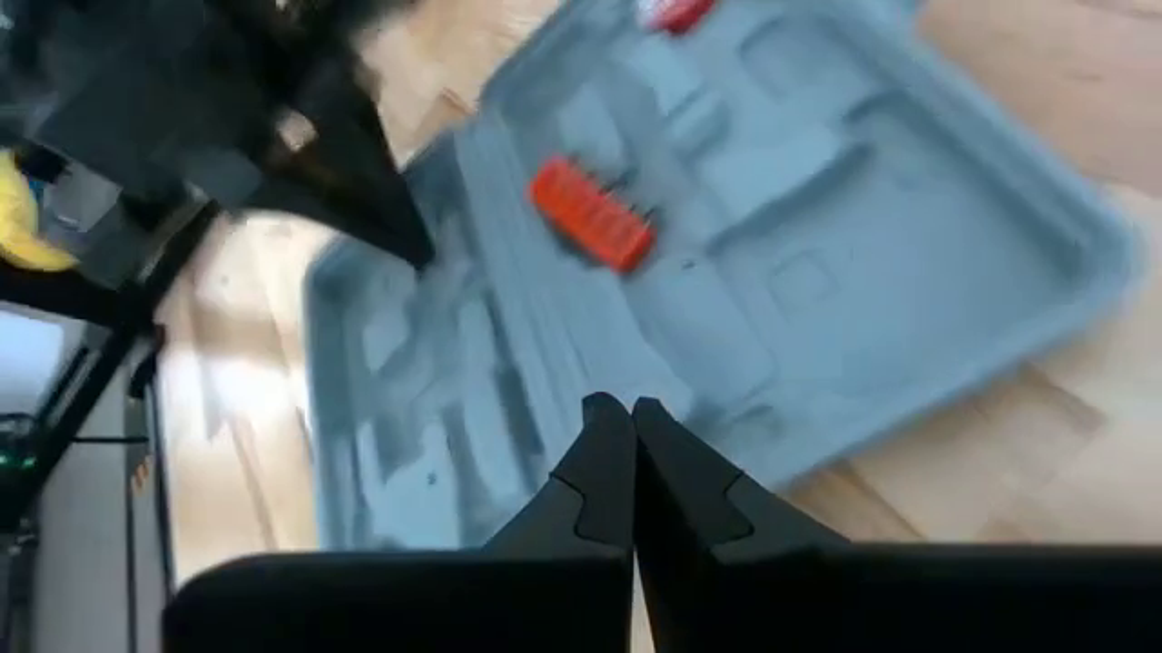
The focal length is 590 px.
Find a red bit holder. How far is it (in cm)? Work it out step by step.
Location: (590, 216)
Opposite edges: (571, 238), (607, 194)
Span in the image = sqrt((607 - 571)^2 + (238 - 194)^2) = 57 px
Physical span: about 2.0 cm
Depth = focal length * physical span / span in the image = 590 * 2.0 / 57 = 20.7 cm
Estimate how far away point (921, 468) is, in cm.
13.9
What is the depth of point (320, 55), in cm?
21.0
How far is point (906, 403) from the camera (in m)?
0.138
